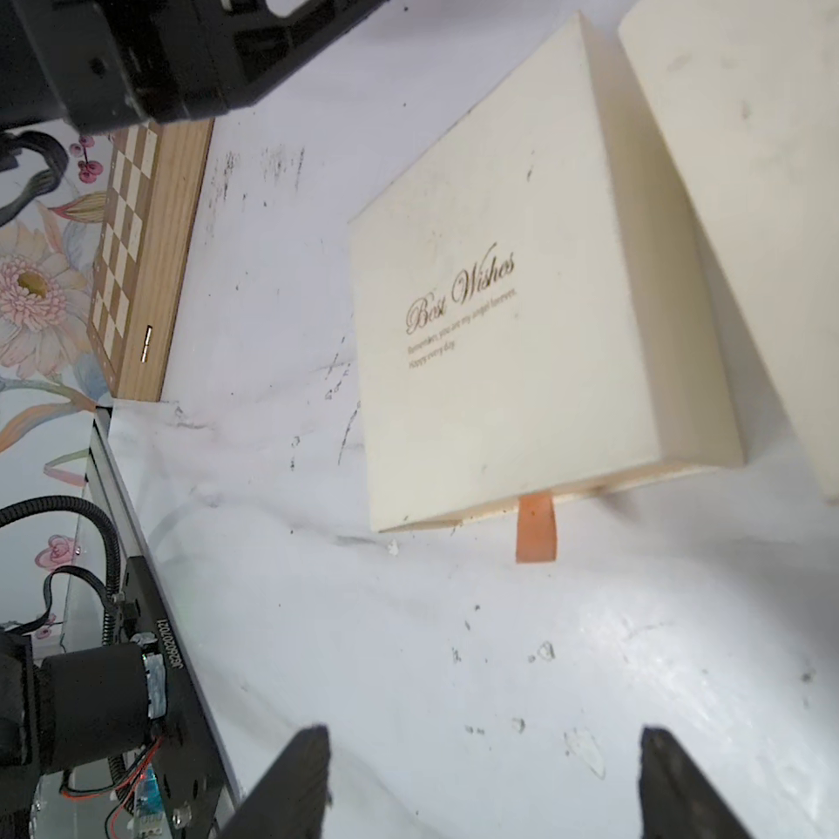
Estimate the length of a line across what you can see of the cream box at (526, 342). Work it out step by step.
True span: about 8.9 cm
Edges: (477, 106), (559, 497)
Span in pixels = sqrt((559 - 477)^2 + (497 - 106)^2) = 400 px
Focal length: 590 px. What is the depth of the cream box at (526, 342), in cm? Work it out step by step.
Distance = focal length * true span / span in pixels = 590 * 8.9 / 400 = 13.1 cm
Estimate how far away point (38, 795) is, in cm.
33.2
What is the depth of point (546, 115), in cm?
12.5
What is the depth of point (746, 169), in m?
0.095
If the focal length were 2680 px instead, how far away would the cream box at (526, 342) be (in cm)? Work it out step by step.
Distance = focal length * true span / span in pixels = 2680 * 8.9 / 400 = 59.6 cm
